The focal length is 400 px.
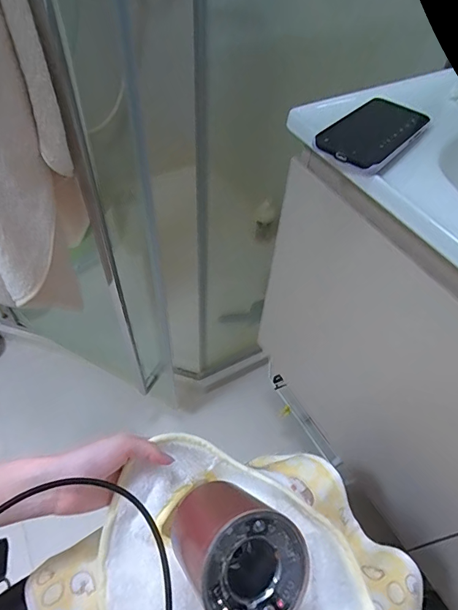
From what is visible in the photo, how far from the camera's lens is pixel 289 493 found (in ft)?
1.413

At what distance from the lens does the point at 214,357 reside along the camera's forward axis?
120.6 centimetres

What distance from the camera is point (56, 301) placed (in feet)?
1.952

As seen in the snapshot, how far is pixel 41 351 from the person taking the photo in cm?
117.6

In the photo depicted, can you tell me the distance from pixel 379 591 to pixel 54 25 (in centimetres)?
66.1

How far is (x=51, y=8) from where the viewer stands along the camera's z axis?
376mm

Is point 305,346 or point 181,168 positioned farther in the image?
point 181,168

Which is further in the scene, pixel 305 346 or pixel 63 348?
pixel 63 348

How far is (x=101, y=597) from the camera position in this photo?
0.359 meters

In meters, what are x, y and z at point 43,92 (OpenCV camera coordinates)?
(-0.175, -0.201, 0.378)

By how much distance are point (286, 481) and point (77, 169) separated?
0.425 meters

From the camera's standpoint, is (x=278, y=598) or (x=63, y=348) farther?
(x=63, y=348)

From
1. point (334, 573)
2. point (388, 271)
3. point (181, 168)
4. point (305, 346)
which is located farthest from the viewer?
point (181, 168)

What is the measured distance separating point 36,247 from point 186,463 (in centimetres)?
29.6

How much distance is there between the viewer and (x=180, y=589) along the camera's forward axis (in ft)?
1.244

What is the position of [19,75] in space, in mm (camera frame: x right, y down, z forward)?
(-194, -212, 371)

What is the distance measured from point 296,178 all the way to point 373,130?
5.39 inches

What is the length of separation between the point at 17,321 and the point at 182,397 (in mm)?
551

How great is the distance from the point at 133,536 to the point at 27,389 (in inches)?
37.54

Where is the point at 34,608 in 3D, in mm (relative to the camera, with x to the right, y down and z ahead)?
(-175, 273, 360)

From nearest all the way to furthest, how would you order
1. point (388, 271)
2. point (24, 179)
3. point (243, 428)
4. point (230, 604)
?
point (230, 604) < point (24, 179) < point (388, 271) < point (243, 428)

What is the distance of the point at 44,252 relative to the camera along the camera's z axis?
1.544 feet

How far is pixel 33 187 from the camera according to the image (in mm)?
436
